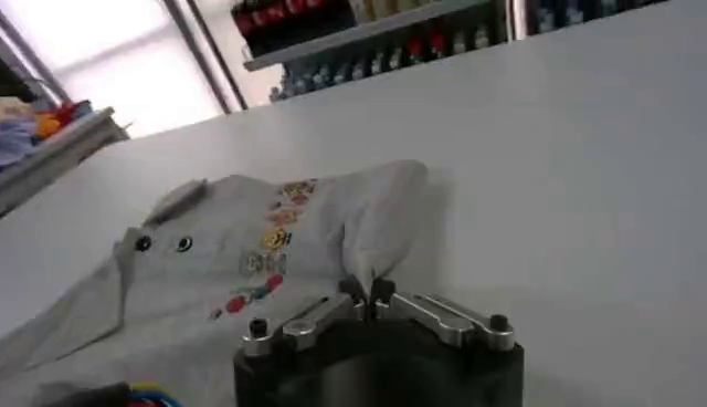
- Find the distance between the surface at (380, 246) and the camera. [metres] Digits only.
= 0.230
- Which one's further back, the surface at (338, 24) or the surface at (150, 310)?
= surface at (338, 24)
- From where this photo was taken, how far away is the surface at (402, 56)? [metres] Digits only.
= 1.287
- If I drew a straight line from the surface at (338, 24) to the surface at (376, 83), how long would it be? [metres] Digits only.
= 0.852
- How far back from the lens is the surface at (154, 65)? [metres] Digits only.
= 2.251
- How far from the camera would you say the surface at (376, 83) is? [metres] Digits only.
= 0.517
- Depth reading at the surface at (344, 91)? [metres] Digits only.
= 0.536
